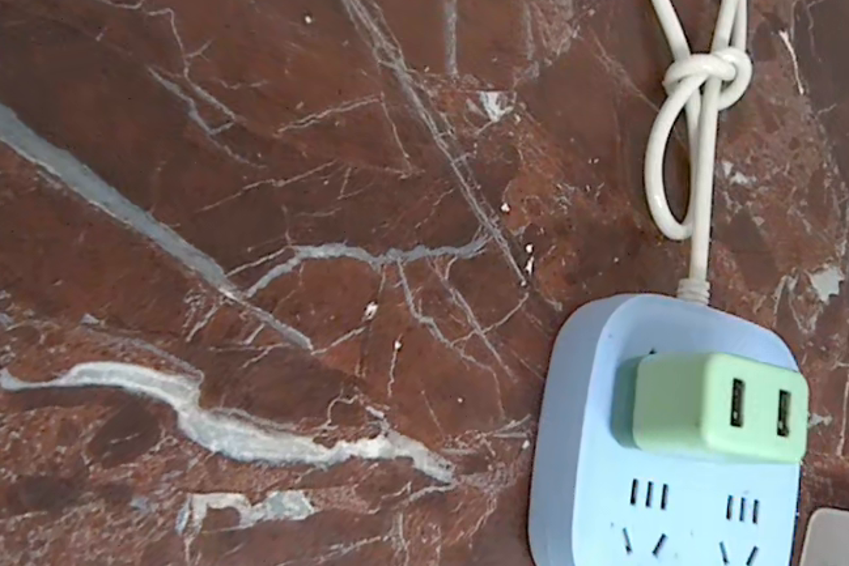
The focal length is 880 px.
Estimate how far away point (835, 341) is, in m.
0.386
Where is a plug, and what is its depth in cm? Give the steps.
Pixel: (720, 405)
Endpoints: (633, 400), (807, 413)
Span in the image = √((807 − 633)² + (413 − 400)²) = 174 px
Real span ≈ 5.0 cm
Depth = focal length × real span / span in the image = 880 × 5.0 / 174 = 25.3 cm
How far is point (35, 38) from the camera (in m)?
0.227
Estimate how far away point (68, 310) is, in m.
0.226
